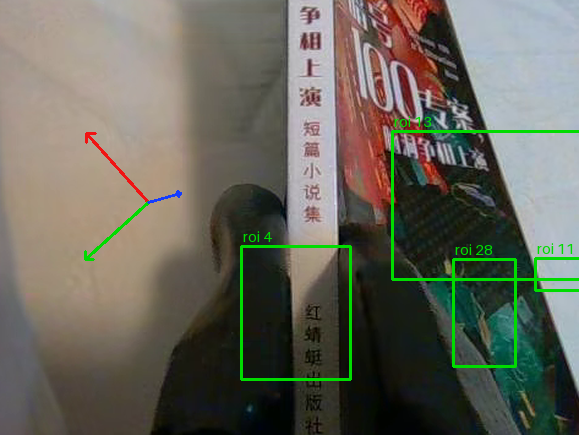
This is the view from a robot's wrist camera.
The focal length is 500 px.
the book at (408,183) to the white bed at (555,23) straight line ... 18cm
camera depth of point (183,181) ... 15cm
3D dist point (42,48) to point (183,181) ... 6cm
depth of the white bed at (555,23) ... 27cm
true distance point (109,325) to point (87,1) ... 11cm
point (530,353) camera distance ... 16cm
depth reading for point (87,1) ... 16cm
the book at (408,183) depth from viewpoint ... 16cm
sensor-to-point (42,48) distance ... 15cm
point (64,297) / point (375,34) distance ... 13cm
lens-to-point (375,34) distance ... 17cm
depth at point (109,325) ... 13cm
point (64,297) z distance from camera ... 12cm
